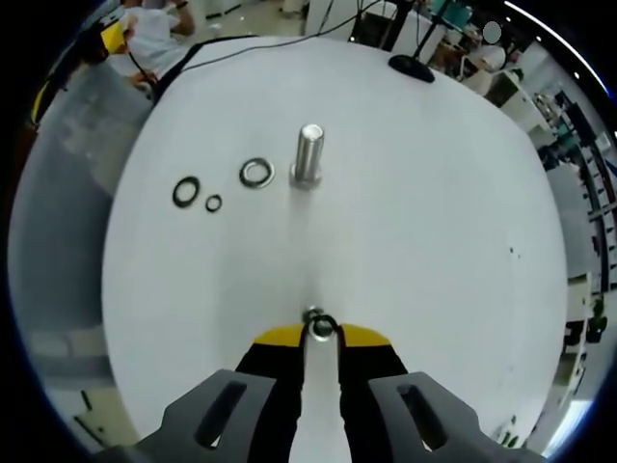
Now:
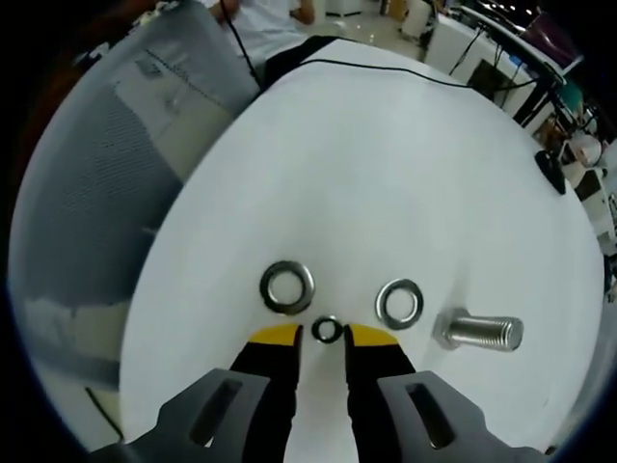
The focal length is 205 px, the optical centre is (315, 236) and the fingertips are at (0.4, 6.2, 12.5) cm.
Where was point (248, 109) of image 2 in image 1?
[148, 120]
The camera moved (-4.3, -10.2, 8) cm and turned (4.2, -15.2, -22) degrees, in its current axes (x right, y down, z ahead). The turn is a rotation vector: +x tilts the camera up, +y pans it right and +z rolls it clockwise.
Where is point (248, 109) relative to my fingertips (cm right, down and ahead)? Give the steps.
In image 1: (148, 120)
Lens distortion: too large to triangulate
Depth by eye ≈ 18.2 cm
Right of the camera ≈ -7.2 cm
Down from the camera ≈ -13.7 cm
From the fingertips = (right, down, depth) − fingertips = (-7.2, -13.7, 18.2) − (0.4, 6.2, 12.5) = (-7.6, -19.9, 5.7) cm
Is that point where the fingertips would close? no
